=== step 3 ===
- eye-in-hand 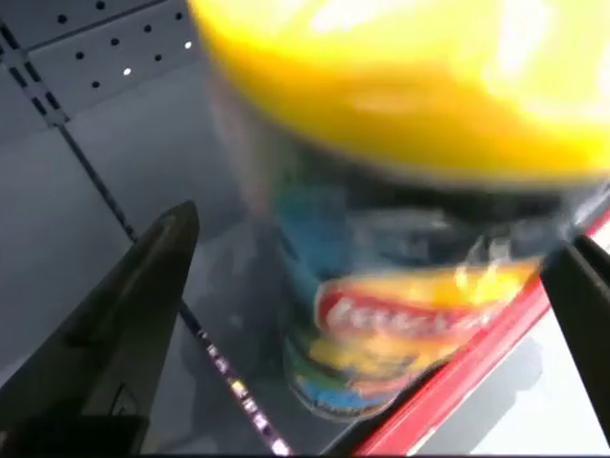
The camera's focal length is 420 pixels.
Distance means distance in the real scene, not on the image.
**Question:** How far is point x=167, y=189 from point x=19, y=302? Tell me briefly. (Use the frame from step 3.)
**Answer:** Approximately 0.103m.

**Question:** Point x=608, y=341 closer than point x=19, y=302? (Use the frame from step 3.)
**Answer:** Yes

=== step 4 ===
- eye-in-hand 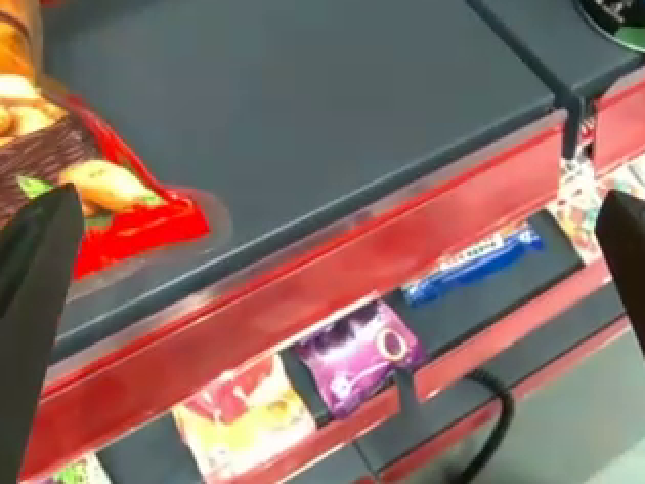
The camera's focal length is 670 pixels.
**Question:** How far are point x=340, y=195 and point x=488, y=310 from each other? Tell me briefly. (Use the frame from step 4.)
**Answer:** Around 0.455m.

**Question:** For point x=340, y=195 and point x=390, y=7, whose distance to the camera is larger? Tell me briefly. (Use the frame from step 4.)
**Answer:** Point x=390, y=7 is further.

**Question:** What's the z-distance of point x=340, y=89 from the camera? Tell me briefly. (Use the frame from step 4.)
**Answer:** Close to 0.290m.

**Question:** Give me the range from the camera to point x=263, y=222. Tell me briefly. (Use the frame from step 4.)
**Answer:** Around 0.256m.

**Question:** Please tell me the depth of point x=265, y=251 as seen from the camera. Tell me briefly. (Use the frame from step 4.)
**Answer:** Maybe 0.254m.

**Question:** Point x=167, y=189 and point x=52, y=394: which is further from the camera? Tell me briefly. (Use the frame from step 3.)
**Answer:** Farther: point x=167, y=189

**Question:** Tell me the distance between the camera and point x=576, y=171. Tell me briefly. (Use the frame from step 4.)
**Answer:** It's about 0.313m away.

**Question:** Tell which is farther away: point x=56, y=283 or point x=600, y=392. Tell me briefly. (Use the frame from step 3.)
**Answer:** It's point x=56, y=283.

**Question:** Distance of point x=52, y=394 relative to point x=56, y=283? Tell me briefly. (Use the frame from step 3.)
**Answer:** It's about 0.208m.

